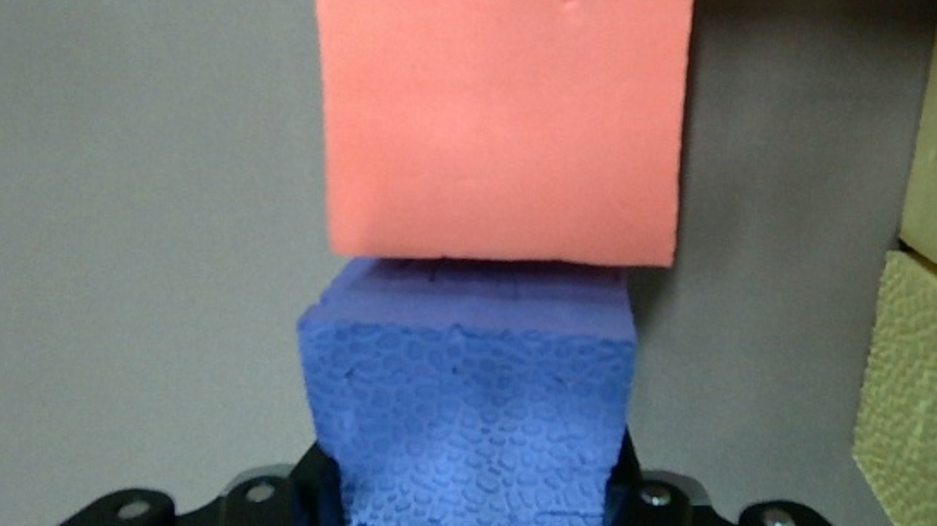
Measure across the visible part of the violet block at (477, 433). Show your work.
Actual size ≈ 5.7 cm
Endpoints: (315, 428), (623, 439)
Size in the image = √((623 - 315)² + (439 - 428)²) = 308 px
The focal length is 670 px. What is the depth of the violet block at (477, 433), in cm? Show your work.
Depth = focal length × actual size / size in the image = 670 × 5.7 / 308 = 12.4 cm
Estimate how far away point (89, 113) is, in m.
0.180
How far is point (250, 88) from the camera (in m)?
0.174
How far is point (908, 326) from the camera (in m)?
0.153
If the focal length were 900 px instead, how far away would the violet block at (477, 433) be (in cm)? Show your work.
Depth = focal length × actual size / size in the image = 900 × 5.7 / 308 = 16.7 cm
